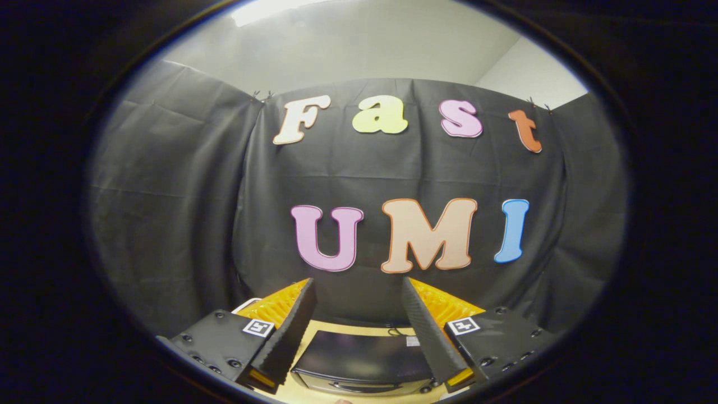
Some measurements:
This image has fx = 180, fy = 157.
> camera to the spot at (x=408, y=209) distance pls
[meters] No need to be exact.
about 0.62 m
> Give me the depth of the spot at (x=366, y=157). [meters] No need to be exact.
about 0.65 m
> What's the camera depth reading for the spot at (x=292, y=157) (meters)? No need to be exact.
about 0.70 m
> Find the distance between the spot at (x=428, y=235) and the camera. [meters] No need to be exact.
about 0.61 m
